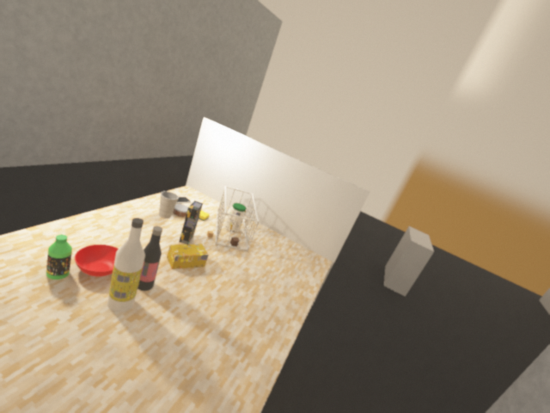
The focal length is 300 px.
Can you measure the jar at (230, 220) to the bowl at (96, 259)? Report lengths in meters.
0.65

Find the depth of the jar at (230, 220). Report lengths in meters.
1.56

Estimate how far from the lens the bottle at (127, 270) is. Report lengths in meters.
0.85

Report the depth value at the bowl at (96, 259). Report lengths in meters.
1.05

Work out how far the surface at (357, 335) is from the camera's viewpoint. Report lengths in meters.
2.33

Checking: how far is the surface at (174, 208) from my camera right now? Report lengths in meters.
1.48

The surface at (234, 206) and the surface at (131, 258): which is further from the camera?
surface at (234, 206)

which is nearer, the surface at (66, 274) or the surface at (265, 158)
surface at (66, 274)

